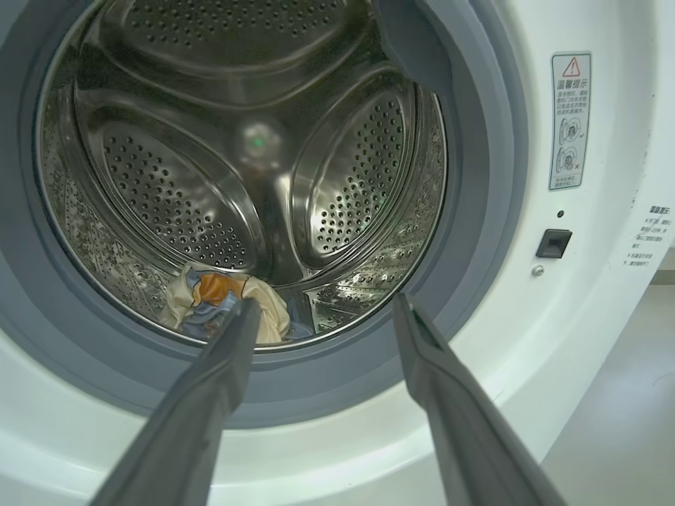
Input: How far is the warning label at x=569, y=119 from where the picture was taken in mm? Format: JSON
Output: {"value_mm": 187}
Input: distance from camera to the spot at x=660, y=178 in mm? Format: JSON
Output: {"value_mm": 193}
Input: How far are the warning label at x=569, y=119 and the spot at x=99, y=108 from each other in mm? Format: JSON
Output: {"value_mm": 437}
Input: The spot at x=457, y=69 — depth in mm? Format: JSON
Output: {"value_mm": 168}
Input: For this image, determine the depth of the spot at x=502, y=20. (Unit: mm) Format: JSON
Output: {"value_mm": 155}
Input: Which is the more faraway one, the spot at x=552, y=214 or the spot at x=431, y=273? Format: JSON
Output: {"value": "spot at x=431, y=273"}
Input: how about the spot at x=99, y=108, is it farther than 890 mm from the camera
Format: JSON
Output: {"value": false}
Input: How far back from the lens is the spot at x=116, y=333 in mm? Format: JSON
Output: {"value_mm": 234}
